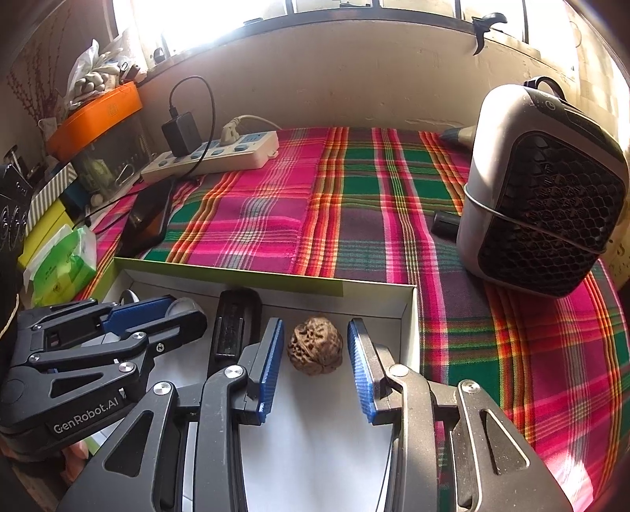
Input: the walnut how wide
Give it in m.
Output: 0.027 m
